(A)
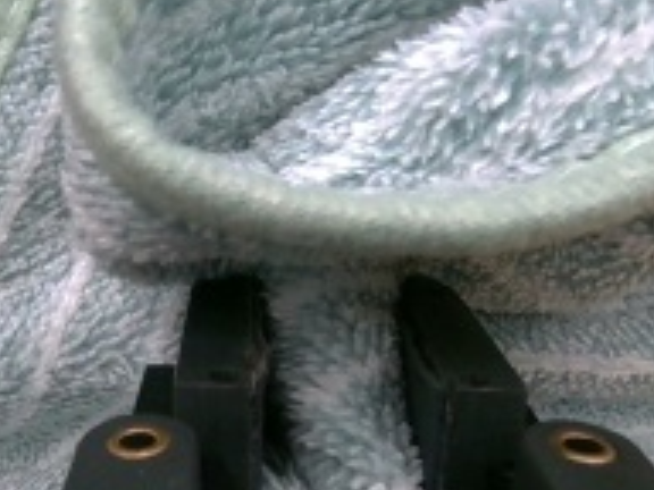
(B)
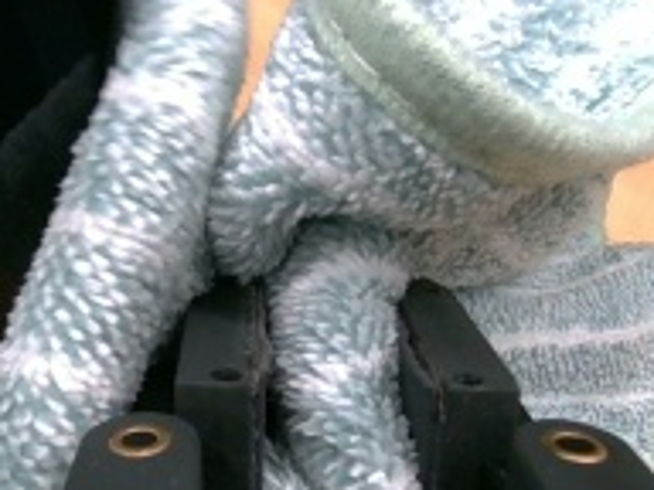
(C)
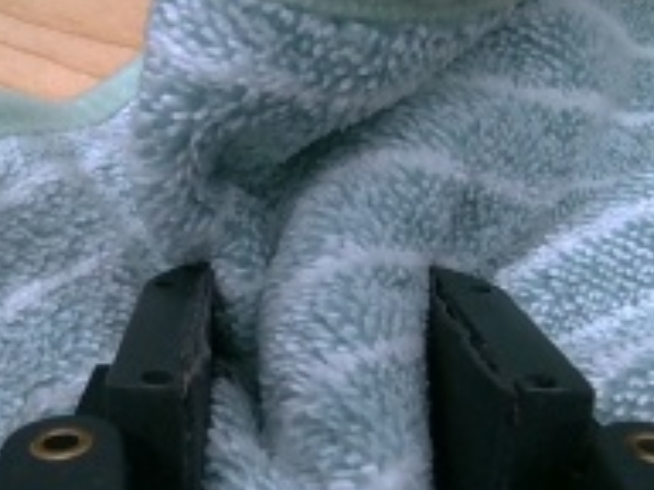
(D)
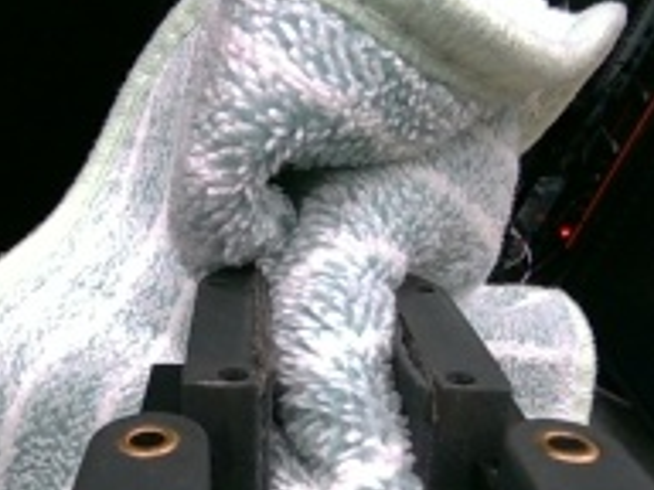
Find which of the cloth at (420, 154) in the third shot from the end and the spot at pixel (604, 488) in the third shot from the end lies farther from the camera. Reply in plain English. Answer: The cloth at (420, 154) in the third shot from the end is deeper.
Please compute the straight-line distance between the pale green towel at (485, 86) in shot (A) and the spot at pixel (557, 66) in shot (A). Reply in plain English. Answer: ~8 mm
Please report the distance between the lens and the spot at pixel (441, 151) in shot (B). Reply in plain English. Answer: About 90 mm.
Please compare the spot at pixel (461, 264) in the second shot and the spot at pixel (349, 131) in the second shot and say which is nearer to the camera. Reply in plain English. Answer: The spot at pixel (349, 131) in the second shot is nearer.
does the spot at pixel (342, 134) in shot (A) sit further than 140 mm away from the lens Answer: no
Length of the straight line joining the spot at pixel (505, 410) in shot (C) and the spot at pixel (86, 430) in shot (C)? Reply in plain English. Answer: Around 43 mm, point to point.
